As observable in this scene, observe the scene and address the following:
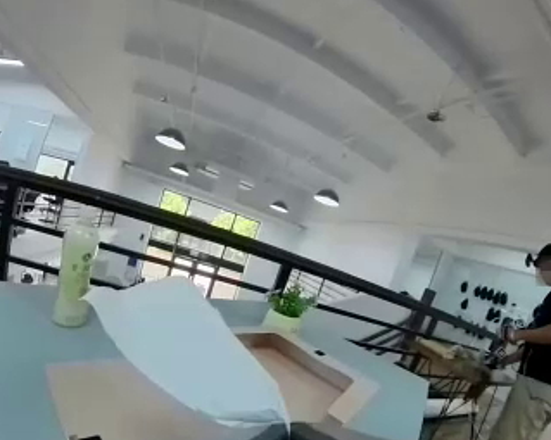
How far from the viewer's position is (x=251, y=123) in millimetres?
5831

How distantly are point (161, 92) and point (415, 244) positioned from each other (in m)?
5.900

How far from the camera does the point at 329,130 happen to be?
5.159 metres

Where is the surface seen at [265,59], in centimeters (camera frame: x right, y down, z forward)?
(-16.7, -250.5, 404.2)

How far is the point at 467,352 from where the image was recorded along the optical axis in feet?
5.264

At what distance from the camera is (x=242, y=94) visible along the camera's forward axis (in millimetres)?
4957

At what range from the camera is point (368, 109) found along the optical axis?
14.168 ft

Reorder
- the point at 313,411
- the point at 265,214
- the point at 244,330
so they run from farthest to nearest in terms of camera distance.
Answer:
the point at 265,214, the point at 244,330, the point at 313,411

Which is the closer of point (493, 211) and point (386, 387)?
point (386, 387)

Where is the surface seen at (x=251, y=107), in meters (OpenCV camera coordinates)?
(-0.476, -2.246, 5.343)

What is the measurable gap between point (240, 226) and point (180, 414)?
7329 millimetres

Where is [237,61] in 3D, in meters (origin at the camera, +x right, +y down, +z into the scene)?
(-0.614, -2.633, 4.279)

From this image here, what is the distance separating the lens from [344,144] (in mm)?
5320

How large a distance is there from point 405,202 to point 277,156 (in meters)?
3.258

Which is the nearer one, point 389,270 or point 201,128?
point 389,270

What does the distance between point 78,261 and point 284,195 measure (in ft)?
23.793

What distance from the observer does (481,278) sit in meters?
4.517

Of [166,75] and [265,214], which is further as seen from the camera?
[265,214]

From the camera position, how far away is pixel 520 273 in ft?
12.563

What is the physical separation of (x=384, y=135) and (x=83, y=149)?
5788 millimetres

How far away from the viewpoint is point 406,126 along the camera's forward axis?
13.733ft

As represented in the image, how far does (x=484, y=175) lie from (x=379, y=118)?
193.8cm

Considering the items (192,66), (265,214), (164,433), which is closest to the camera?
(164,433)
